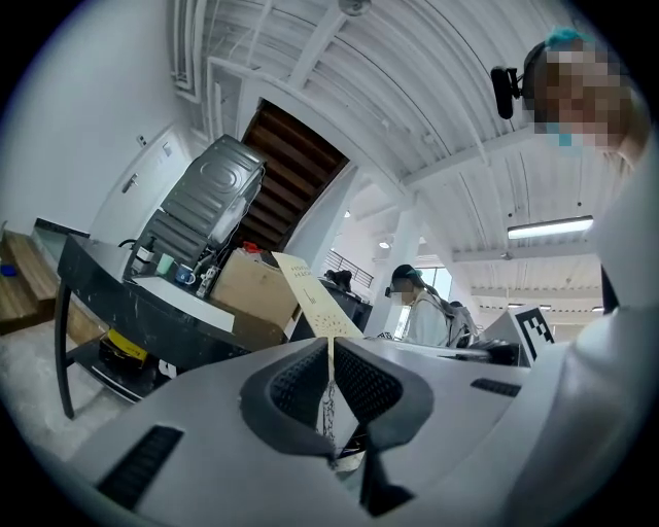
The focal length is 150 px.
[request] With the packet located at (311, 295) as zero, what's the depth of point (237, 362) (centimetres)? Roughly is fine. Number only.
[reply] -9
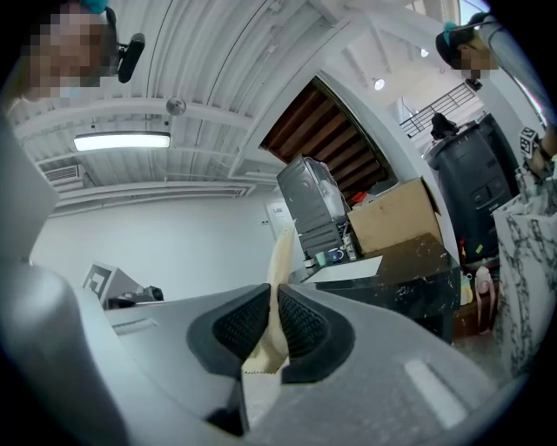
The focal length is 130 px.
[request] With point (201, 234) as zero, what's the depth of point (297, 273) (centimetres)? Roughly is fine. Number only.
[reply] -116
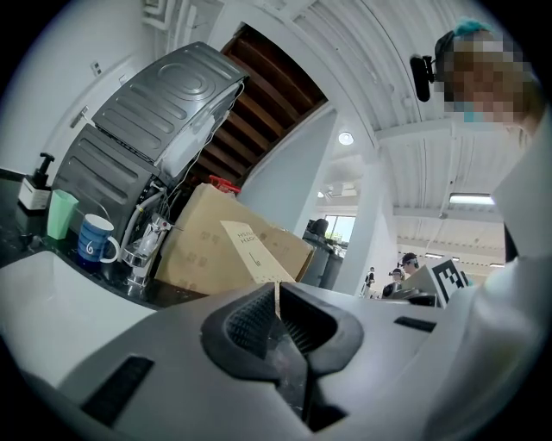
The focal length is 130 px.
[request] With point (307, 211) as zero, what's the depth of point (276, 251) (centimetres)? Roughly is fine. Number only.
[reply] -39
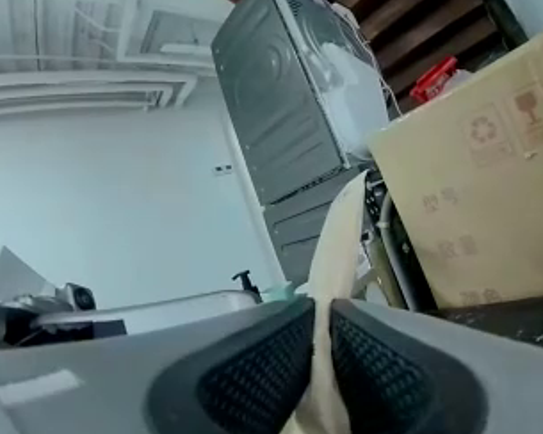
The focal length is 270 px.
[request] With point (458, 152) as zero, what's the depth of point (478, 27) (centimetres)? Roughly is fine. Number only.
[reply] 92
